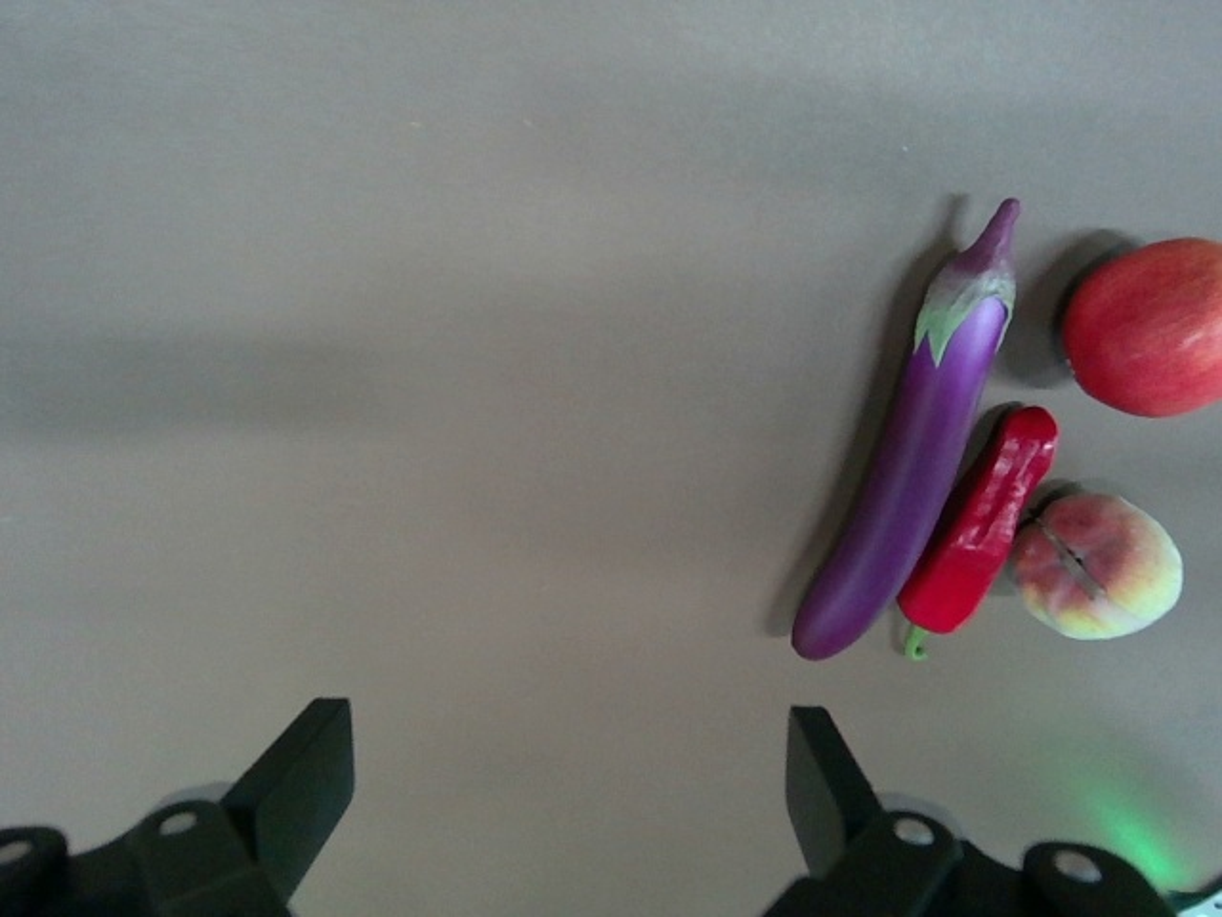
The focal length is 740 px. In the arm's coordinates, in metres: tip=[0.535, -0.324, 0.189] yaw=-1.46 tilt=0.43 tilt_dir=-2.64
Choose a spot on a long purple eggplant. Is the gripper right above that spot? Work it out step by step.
Long purple eggplant: pixel (969, 300)
Going straight down, the gripper lands at: (515, 406)
Gap right in the picture ≈ 0.193 m
Gap up in the picture ≈ 0.044 m
Picture right, in the arm's axes = (cos(yaw), sin(yaw)) = (cos(-1.46), sin(-1.46)) = (0.111, -0.994)
Picture up, in the arm's axes = (-sin(yaw), cos(yaw)) = (0.994, 0.111)
Move = gap right * picture right + gap up * picture up = 0.193 * (0.111, -0.994) + 0.044 * (0.994, 0.111) = (0.065, -0.187) m
New position = tip + move = (0.535, -0.324) + (0.065, -0.187) = (0.600, -0.511) m
Distance to move = sqrt(0.065^2 + (-0.187)^2) = 0.198 m
Lined up (within 0.02 m)? 0.198 >= 0.02, so no
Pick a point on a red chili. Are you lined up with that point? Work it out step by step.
Red chili: pixel (965, 554)
Going straight down, the gripper lands at: (515, 406)
Gap right in the picture ≈ 0.226 m
Gap up in the picture ≈ -0.096 m
Picture right, in the arm's axes = (cos(yaw), sin(yaw)) = (cos(-1.46), sin(-1.46)) = (0.111, -0.994)
Picture up, in the arm's axes = (-sin(yaw), cos(yaw)) = (0.994, 0.111)
Move = gap right * picture right + gap up * picture up = 0.226 * (0.111, -0.994) + (-0.096) * (0.994, 0.111) = (-0.070, -0.235) m
New position = tip + move = (0.535, -0.324) + (-0.070, -0.235) = (0.465, -0.559) m
Distance to move = sqrt((-0.070)^2 + (-0.235)^2) = 0.245 m
Lined up (within 0.02 m)? 0.245 >= 0.02, so no
